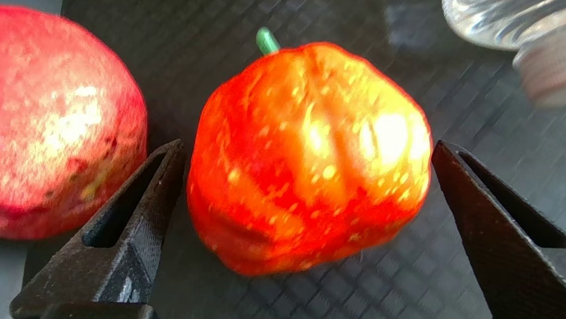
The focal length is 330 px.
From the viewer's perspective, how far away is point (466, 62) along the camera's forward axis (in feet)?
0.50

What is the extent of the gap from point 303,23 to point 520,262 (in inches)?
5.44

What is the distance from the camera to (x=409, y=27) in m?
0.16

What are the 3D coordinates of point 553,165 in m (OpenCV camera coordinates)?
(0.114, 0.003, 0.138)

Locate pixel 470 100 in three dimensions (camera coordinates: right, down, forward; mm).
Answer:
(85, -27, 148)

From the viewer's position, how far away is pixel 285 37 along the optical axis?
0.17m

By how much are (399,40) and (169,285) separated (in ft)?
0.51

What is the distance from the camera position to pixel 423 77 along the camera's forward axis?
15.4 cm

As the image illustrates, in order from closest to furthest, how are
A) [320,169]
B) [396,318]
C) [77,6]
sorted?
[320,169], [396,318], [77,6]

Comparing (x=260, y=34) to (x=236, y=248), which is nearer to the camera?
(x=236, y=248)

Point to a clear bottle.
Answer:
(525,22)

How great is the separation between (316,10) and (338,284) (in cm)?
13.2

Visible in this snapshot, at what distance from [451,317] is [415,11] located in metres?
0.14

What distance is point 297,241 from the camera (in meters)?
0.09

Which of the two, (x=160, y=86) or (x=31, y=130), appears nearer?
(x=31, y=130)

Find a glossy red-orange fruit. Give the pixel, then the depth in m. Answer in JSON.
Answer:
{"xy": [283, 189], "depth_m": 0.078}

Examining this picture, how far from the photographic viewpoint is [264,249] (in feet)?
0.29

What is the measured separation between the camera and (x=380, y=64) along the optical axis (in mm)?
157

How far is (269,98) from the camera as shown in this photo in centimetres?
8.0
